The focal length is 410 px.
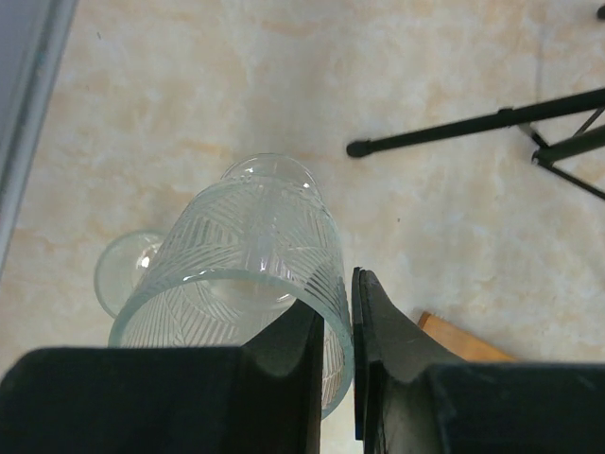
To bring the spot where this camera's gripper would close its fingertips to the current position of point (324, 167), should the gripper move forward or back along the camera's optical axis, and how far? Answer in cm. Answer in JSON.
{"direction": "forward", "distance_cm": 26.5}

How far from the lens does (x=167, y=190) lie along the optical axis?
40.4cm

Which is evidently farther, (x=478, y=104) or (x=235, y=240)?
(x=478, y=104)

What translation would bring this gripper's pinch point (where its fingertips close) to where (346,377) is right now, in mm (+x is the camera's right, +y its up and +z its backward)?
(-3, -24, 31)

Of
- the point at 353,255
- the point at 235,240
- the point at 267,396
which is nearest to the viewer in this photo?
the point at 267,396

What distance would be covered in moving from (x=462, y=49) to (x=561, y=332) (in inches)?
12.95

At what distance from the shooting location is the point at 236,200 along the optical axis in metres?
0.139

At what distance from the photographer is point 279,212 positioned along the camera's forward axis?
138 millimetres

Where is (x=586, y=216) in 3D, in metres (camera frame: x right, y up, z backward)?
(0.320, 0.012, -0.428)

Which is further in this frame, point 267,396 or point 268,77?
point 268,77

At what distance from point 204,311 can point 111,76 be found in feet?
1.119

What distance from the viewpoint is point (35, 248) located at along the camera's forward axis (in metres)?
0.394

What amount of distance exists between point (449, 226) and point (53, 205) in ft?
1.259

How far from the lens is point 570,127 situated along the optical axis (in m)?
0.432

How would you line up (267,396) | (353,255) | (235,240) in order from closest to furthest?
(267,396)
(235,240)
(353,255)

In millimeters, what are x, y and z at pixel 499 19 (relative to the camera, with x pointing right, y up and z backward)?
(220, 233, -434)

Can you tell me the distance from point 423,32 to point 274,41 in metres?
0.159

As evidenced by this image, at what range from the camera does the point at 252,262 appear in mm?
111

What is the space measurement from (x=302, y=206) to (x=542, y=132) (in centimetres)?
40.0

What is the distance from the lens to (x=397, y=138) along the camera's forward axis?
36.3 cm

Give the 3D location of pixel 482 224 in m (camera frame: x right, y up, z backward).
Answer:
(0.193, 0.003, -0.420)

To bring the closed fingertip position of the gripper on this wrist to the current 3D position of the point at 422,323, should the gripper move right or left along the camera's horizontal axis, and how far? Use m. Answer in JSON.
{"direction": "right", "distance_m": 0.104}

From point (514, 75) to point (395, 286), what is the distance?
27.1 cm

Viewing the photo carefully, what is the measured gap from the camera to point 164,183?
1.326ft

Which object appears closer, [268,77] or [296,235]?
[296,235]

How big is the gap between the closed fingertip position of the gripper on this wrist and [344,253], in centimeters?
26.3

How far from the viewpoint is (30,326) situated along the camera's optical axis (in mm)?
391
